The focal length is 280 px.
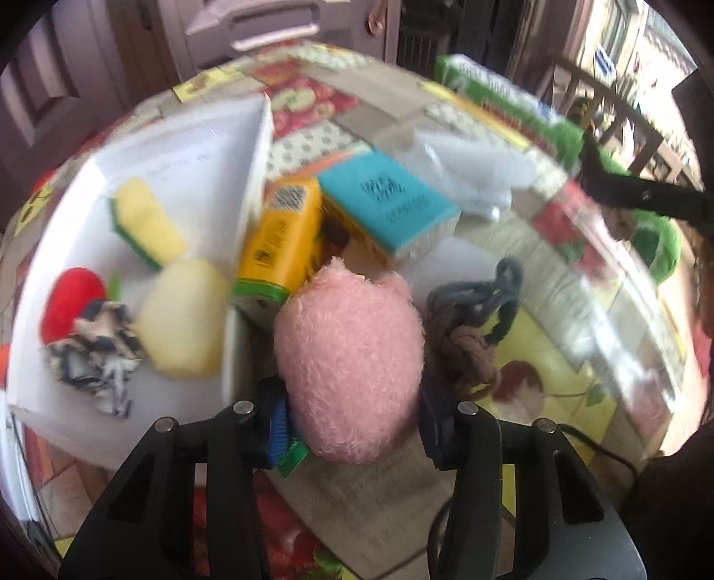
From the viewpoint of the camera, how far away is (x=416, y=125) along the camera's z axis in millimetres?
235

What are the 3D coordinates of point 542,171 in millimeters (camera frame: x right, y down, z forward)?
(190, -121, 209)

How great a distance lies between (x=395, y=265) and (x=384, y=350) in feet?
0.177

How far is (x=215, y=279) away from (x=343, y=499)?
0.437 ft

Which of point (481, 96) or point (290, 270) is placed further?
point (481, 96)

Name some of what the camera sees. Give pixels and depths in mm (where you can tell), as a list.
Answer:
- black-and-white cloth (96,353)
- grey-brown knotted rope (473,321)
- orange carton (281,237): 115 mm
- yellow-green sponge (145,221): 119 mm
- pink plush toy (348,362): 79 mm
- red plush (72,299)

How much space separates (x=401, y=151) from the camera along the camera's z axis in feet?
0.722

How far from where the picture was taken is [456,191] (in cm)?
16.2

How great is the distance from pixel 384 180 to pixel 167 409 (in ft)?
0.594

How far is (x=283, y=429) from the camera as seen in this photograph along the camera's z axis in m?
0.076

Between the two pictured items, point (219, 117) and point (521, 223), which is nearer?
point (521, 223)

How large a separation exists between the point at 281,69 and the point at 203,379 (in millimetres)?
442

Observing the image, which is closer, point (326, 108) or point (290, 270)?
point (290, 270)

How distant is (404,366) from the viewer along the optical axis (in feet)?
0.284

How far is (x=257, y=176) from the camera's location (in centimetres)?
16.1

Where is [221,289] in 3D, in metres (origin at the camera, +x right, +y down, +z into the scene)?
(-0.069, -0.001, 0.132)

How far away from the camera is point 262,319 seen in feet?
0.389

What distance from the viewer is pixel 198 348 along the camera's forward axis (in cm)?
11.5
